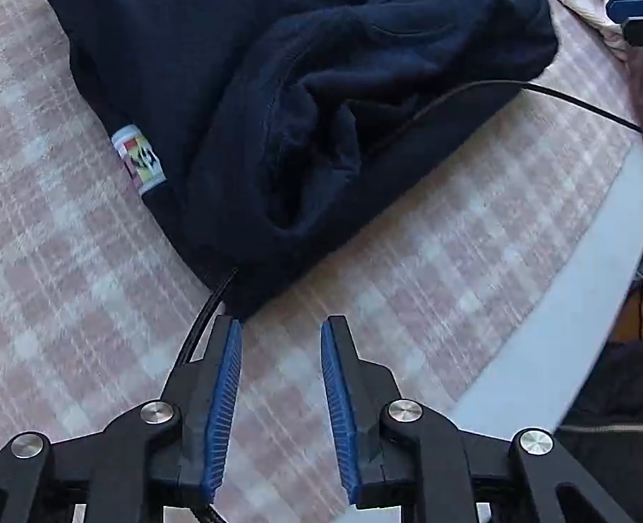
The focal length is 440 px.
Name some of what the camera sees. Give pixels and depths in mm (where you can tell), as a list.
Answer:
- black cable (592,109)
- navy hoodie (274,33): 163 mm

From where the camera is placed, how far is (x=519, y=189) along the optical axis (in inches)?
8.99

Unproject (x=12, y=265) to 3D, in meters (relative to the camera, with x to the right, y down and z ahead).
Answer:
(-0.116, 0.005, 0.134)

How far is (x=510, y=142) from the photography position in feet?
0.776

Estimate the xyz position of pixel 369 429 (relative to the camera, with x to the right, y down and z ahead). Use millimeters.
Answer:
(10, 32, 79)

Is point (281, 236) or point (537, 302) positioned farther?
point (537, 302)

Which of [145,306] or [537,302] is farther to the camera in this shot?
[537,302]

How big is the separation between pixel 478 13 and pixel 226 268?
18.1cm

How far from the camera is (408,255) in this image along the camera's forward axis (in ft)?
0.629

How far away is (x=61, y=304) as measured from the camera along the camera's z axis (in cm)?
13.9

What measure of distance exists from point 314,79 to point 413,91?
5.3cm

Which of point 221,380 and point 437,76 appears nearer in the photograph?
point 221,380

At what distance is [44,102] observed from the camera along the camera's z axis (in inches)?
5.88

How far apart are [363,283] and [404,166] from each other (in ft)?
0.174

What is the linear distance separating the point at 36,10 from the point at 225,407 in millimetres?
207

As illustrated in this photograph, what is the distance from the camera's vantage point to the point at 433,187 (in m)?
0.206

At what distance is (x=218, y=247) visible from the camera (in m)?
0.151

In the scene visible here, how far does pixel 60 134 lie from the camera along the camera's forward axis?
0.150 meters
